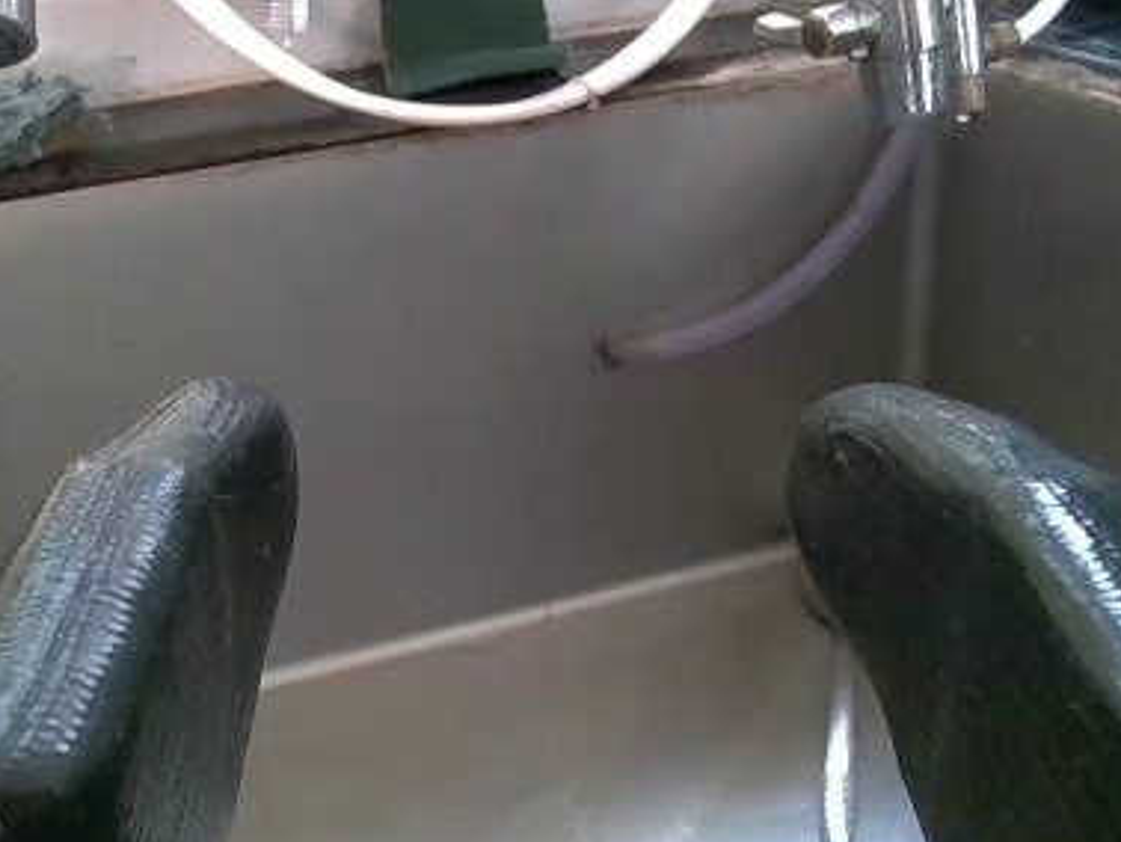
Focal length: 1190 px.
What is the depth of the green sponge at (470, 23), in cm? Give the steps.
Physical size ~ 6.1 cm
Edges: (384, 30), (546, 17)
Size in pixels = sqrt((546 - 384)**2 + (30 - 17)**2) = 163 px
Distance from the camera = focal length * physical size / size in pixels = 1190 * 6.1 / 163 = 44.5 cm
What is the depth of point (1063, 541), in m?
0.068
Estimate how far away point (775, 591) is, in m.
0.499
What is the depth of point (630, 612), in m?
0.495
